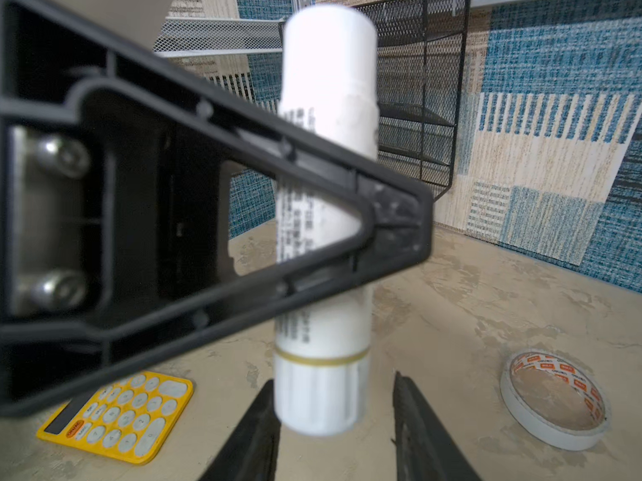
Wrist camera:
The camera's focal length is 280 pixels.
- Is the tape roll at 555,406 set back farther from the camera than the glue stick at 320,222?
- yes
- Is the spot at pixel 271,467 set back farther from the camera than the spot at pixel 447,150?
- no
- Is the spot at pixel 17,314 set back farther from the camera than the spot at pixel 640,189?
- no
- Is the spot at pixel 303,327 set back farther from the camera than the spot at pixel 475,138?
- no
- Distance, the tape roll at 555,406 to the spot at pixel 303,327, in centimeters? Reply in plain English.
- A straight line from the tape roll at 555,406 to the spot at pixel 303,327 would be 37.1 cm long.
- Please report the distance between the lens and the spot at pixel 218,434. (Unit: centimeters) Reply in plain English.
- The spot at pixel 218,434 sits 31.9 cm from the camera.
